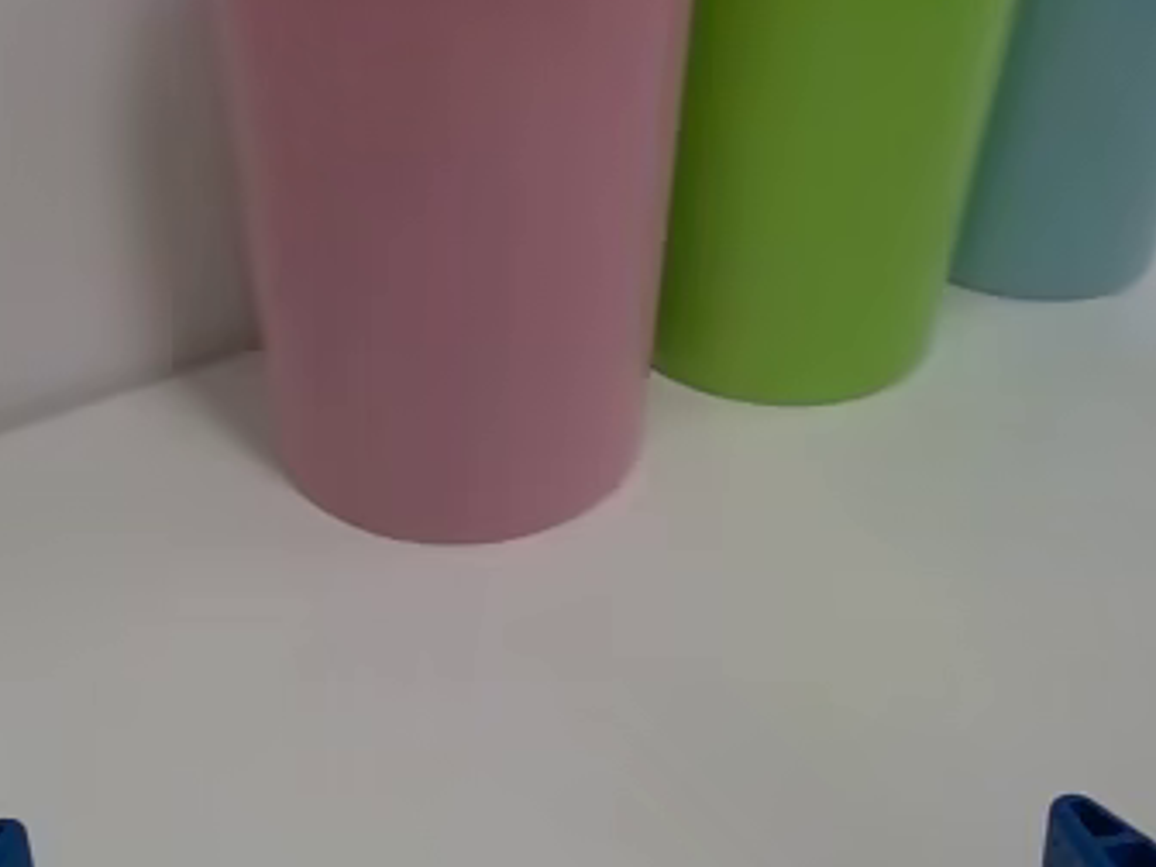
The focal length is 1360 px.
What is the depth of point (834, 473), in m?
0.54
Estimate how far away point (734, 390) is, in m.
0.58
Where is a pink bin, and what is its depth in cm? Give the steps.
Position in the image: (455, 211)
Edges: (241, 164), (667, 180)
Size in the image = √((667 - 241)² + (180 - 164)²) = 426 px
True size ≈ 14.2 cm
Distance = focal length × true size / size in the image = 1360 × 14.2 / 426 = 45.3 cm
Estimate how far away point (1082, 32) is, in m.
0.56
